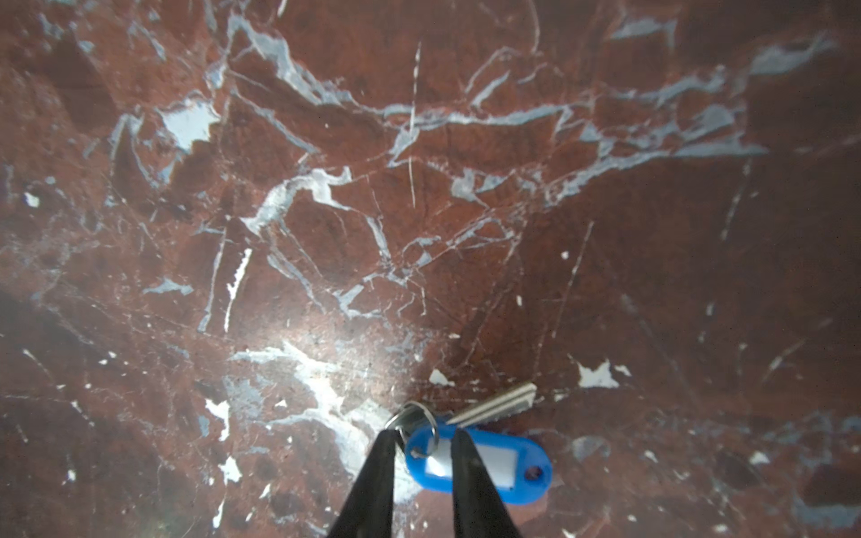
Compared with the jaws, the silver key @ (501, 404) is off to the right.
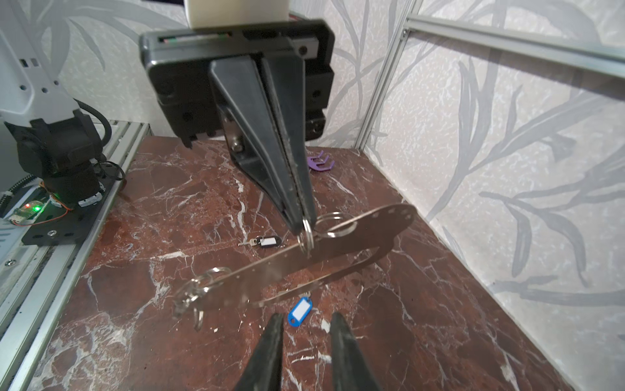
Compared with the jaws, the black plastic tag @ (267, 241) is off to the left.
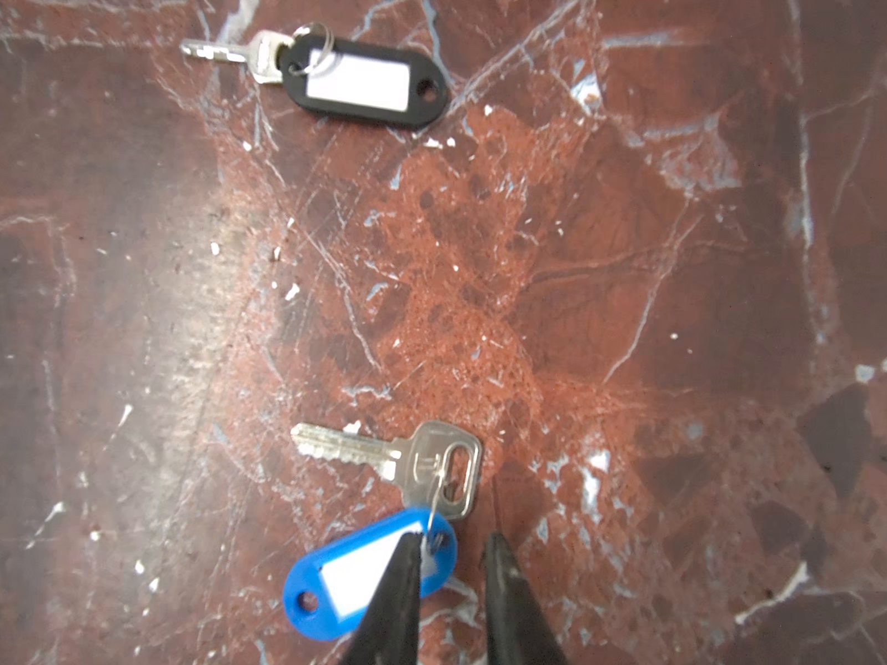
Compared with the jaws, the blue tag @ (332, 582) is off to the left.
